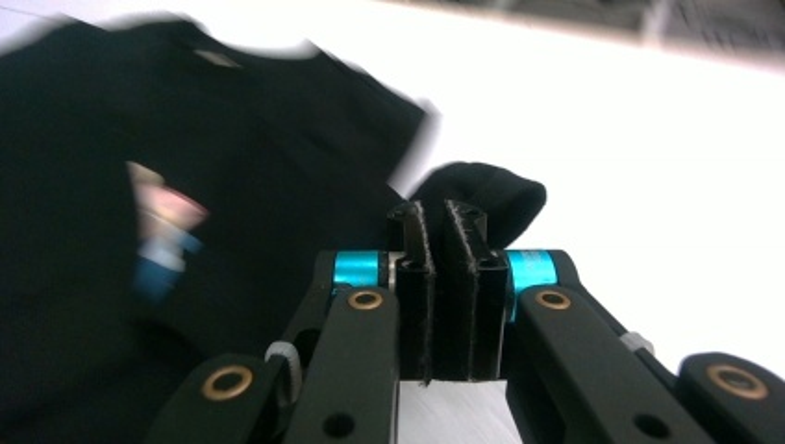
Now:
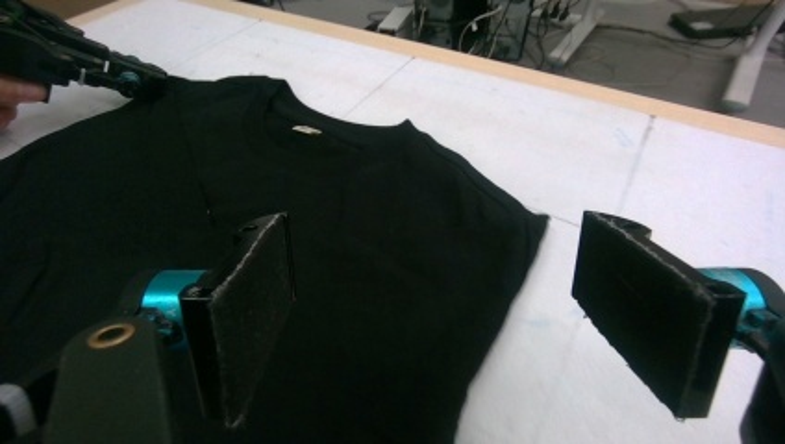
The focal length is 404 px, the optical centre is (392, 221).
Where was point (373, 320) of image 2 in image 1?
[282, 201]
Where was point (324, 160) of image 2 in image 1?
[238, 86]
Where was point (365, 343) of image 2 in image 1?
[275, 217]
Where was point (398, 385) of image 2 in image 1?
[303, 242]
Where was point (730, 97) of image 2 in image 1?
hidden
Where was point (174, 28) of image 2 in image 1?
out of view
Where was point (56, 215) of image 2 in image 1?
out of view
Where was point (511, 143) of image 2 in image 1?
[409, 64]
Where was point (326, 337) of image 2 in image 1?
[241, 217]
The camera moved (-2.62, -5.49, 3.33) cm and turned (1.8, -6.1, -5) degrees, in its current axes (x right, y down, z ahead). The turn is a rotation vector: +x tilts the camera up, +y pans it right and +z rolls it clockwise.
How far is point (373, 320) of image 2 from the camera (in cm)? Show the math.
Same point in image 1: (282, 201)
Lens distortion: small
Without the rotation = (282, 201) rotated by (-1.8, 6.1, 5) degrees = (329, 207)
Shift in y = 207 - 320 = -113 px
Pixels from centre = 207 - 221 = -14 px
Depth = (focal length * move down - pixels from centre * move ahead) / shift = (404 * (-5.49) - (-14) * 3.33) / (-113) = (-2217.96 - (-46.62)) / (-113) = -2171.34 / (-113) = 19.2 cm
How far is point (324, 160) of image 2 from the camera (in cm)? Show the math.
Same point in image 1: (238, 86)
Lens distortion: small
Without the rotation = (238, 86) rotated by (-1.8, 6.1, 5) degrees = (298, 94)
Shift in y = 94 - 160 = -66 px
Pixels from centre = 94 - 221 = -127 px
Depth = (focal length * move down - pixels from centre * move ahead) / shift = (404 * (-5.49) - (-127) * 3.33) / (-66) = (-2217.96 - (-422.91)) / (-66) = -1795.05 / (-66) = 27.2 cm
